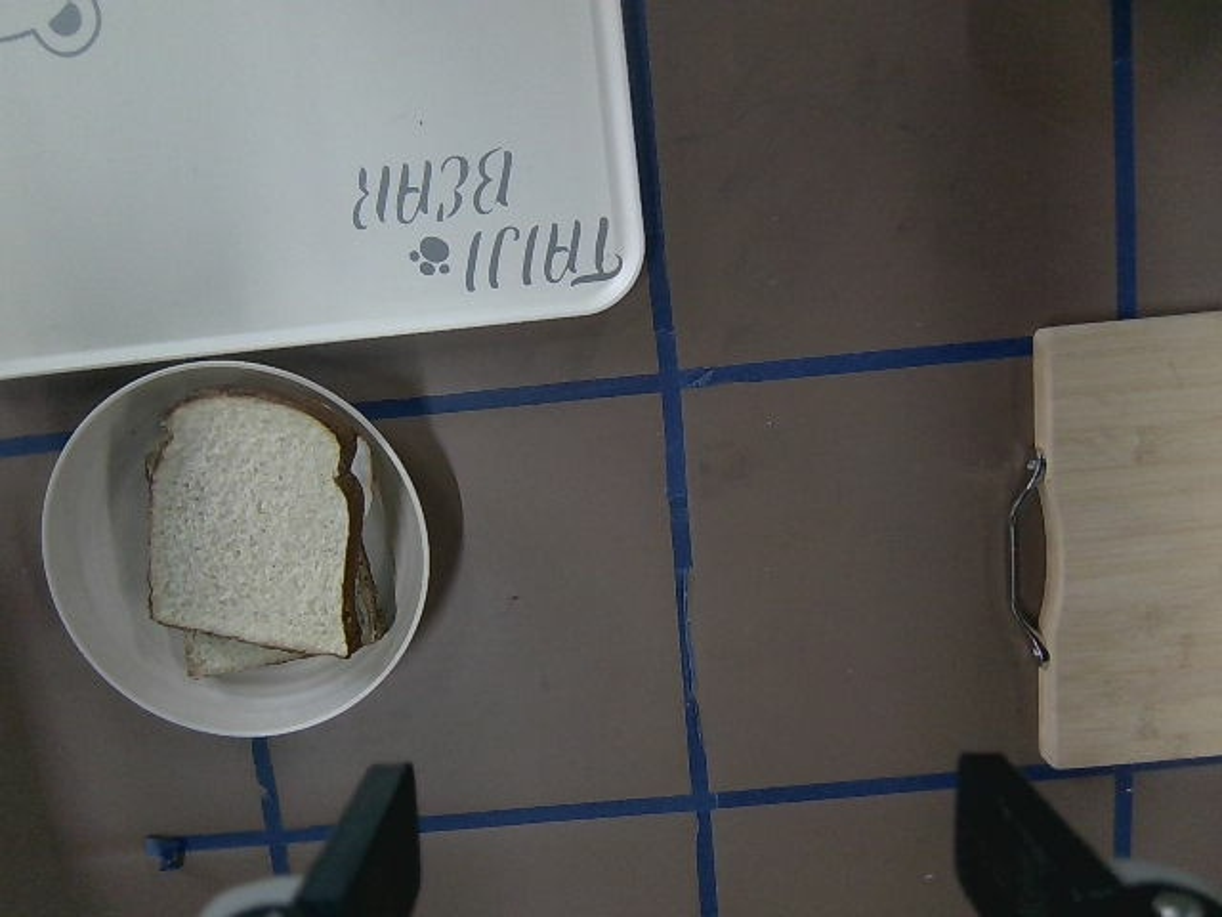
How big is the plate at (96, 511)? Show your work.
Real span ≈ 19.8 cm
Opposite edges: (42, 549), (426, 549)
Span in the image = 426 - 42 = 384 px
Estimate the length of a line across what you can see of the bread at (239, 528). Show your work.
Real span ≈ 11.1 cm
Opposite edges: (149, 539), (363, 514)
Span in the image = √((363 - 149)² + (539 - 514)²) = 215 px
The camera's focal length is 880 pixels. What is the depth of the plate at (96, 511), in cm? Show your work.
Distance from the camera = focal length · real span / span in the image = 880 · 19.8 / 384 = 45.4 cm
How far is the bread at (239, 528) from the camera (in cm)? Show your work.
Distance from the camera = focal length · real span / span in the image = 880 · 11.1 / 215 = 45.4 cm
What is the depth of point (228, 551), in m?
0.442
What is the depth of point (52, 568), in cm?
45.6
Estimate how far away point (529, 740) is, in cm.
49.5
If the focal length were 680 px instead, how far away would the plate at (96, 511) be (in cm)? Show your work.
Distance from the camera = focal length · real span / span in the image = 680 · 19.8 / 384 = 35.1 cm
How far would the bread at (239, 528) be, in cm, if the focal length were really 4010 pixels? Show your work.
Distance from the camera = focal length · real span / span in the image = 4010 · 11.1 / 215 = 207.0 cm
